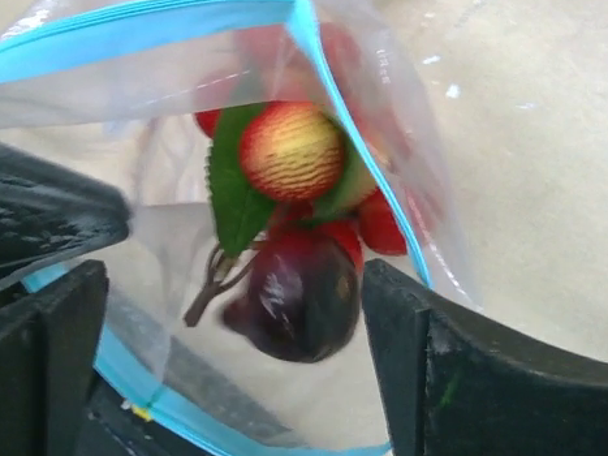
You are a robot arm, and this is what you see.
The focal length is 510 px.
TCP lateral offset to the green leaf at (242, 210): right by 0.3 cm
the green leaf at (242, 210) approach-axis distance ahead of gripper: 3.4 cm
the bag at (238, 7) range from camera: 13.8 cm
